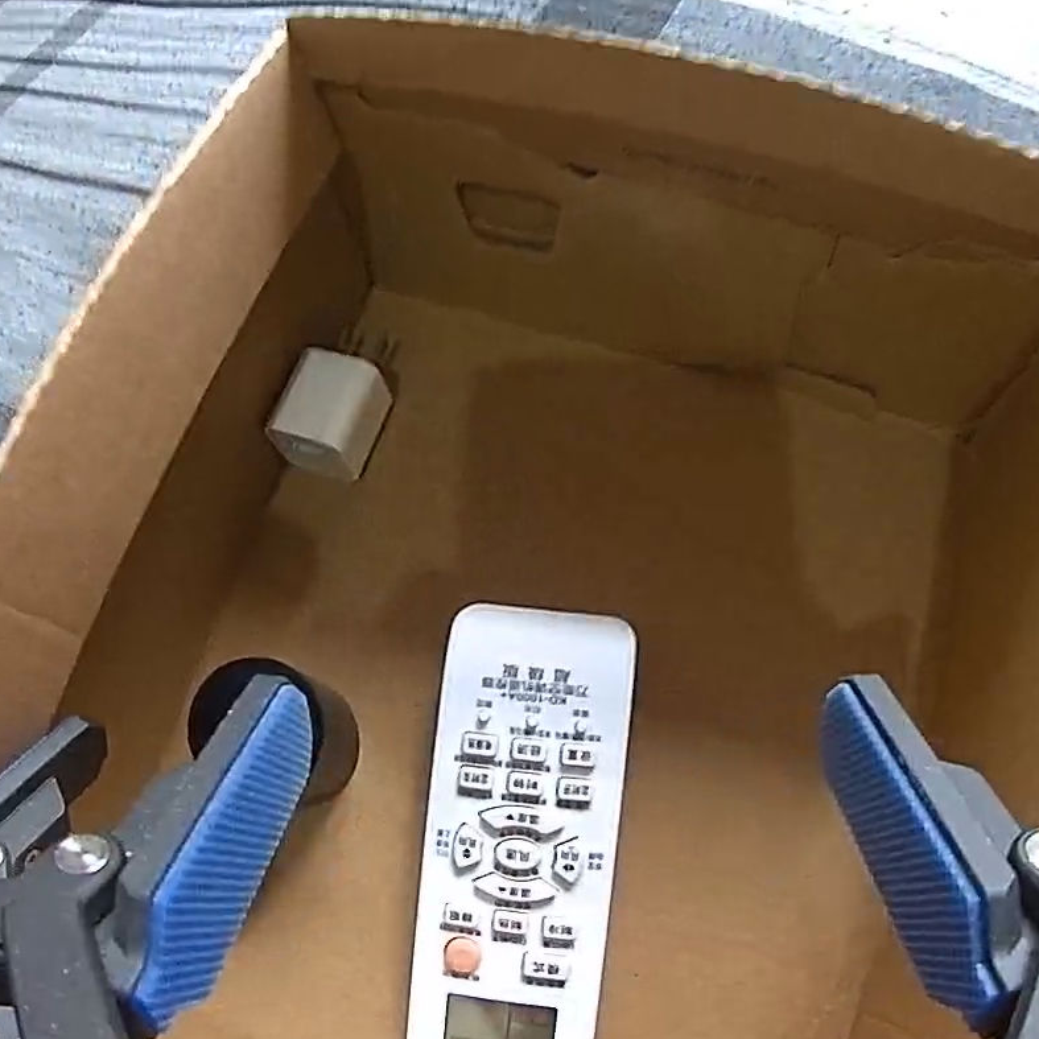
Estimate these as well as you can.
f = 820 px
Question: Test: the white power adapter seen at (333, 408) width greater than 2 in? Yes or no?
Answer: no

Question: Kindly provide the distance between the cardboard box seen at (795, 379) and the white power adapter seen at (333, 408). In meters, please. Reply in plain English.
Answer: Going straight from the cardboard box seen at (795, 379) to the white power adapter seen at (333, 408) covers 0.140 m.

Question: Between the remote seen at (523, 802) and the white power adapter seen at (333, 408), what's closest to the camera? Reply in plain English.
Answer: Out of the remote seen at (523, 802) and the white power adapter seen at (333, 408), closest to the camera is the remote.

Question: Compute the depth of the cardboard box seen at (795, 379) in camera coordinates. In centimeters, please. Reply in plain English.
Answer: From the lens, the cardboard box seen at (795, 379) is about 24.7 cm away.

